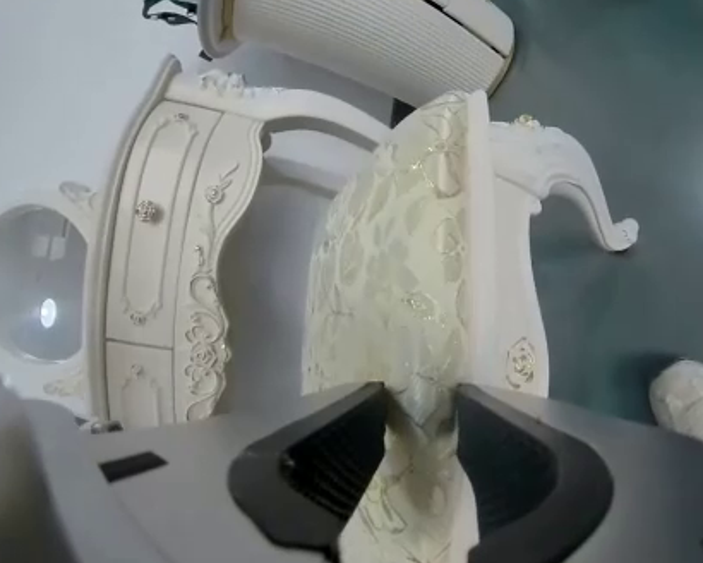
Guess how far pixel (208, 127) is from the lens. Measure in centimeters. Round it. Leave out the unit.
41
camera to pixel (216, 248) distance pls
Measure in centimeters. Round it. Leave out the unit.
42
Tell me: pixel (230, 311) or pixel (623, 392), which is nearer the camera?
pixel (623, 392)
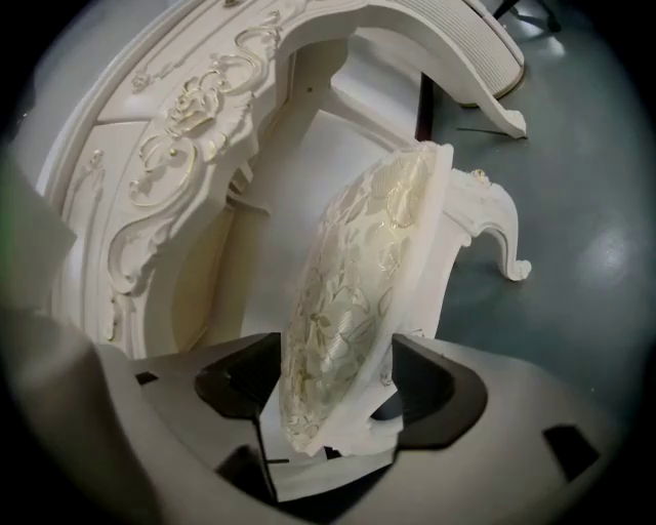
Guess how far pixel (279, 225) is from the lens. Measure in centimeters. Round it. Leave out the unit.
38
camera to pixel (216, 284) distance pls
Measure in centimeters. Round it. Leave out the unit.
33
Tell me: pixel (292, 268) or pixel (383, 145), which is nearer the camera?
pixel (292, 268)
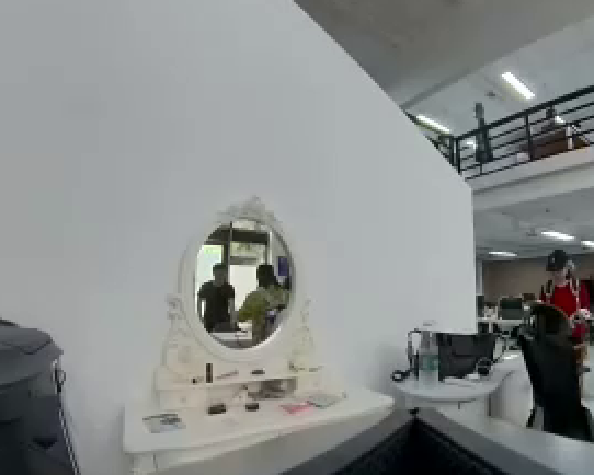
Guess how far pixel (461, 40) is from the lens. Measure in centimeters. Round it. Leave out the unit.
444
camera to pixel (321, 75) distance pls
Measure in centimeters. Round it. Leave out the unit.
182
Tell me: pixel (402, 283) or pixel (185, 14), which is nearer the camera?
pixel (185, 14)
